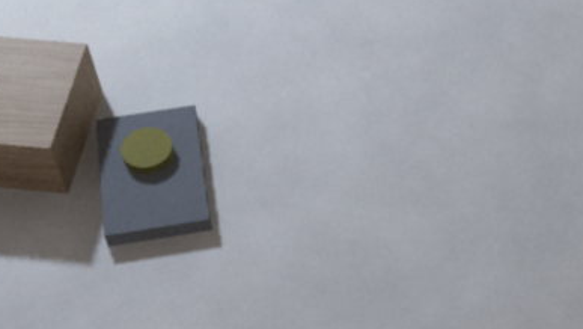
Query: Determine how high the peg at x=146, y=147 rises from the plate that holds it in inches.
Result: ~0.3 in
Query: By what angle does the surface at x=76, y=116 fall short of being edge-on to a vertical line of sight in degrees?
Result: ~0 deg
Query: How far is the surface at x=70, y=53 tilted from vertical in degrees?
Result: ~90 deg
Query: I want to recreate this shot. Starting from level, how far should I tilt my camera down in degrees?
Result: ~51 deg
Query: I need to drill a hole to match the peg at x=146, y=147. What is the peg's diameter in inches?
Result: ~1.4 in
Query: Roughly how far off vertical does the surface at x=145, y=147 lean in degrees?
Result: ~90 deg
